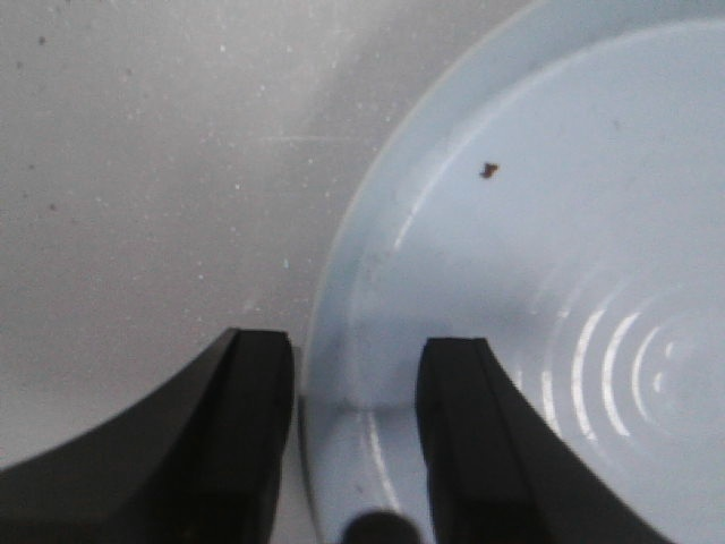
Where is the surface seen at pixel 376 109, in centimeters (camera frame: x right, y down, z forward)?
(0.3, -3.0, 12.2)

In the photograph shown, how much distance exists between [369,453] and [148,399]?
0.202ft

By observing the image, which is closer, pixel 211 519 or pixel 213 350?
pixel 211 519

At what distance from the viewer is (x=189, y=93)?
121 millimetres

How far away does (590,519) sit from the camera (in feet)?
0.21

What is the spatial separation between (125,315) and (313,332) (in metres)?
0.04

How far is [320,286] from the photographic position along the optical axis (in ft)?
0.41

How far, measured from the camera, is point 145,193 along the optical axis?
0.12m

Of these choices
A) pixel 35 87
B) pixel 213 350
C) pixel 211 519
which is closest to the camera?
pixel 211 519

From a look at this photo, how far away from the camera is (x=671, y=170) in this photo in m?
0.12

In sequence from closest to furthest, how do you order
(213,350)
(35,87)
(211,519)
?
(211,519), (213,350), (35,87)

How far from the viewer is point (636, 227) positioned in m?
0.12

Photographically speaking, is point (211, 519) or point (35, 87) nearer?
point (211, 519)

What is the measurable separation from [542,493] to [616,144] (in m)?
0.08

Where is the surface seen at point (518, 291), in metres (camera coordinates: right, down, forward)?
(0.035, 0.010, 0.126)

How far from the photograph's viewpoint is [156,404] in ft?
0.27

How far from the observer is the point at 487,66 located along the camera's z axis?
120mm

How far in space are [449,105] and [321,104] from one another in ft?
0.09

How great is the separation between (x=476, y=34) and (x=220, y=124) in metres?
0.06

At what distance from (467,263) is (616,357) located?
0.136 ft

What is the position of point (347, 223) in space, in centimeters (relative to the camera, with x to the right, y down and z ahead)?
(-0.4, -0.5, 12.4)

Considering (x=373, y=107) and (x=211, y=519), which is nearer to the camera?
(x=211, y=519)

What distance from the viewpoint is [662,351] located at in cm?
12.9
